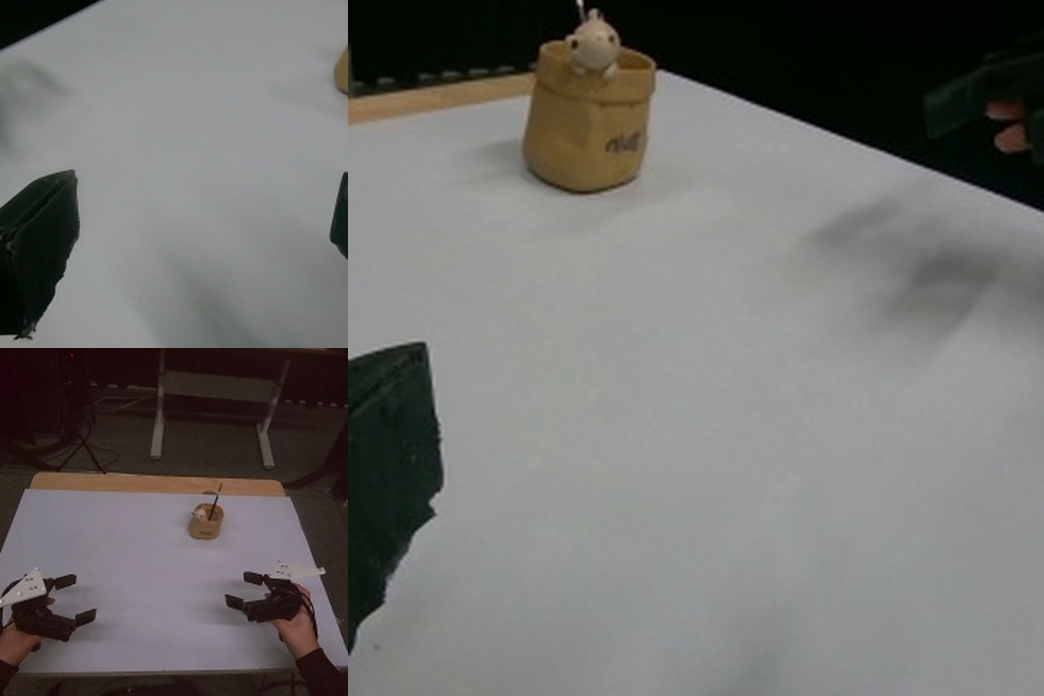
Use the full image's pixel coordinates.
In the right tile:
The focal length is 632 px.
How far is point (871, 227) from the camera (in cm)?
45.3
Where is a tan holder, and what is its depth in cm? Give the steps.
Location: (590, 120)
Edge pixels: (578, 188), (594, 70)
Size in the image = √((594 − 578)² + (188 − 70)²) = 119 px
Physical size ≈ 7.1 cm
Distance = focal length × physical size ÷ size in the image = 632 × 7.1 ÷ 119 = 37.7 cm
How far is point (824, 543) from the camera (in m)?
0.22
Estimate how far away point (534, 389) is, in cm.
25.9
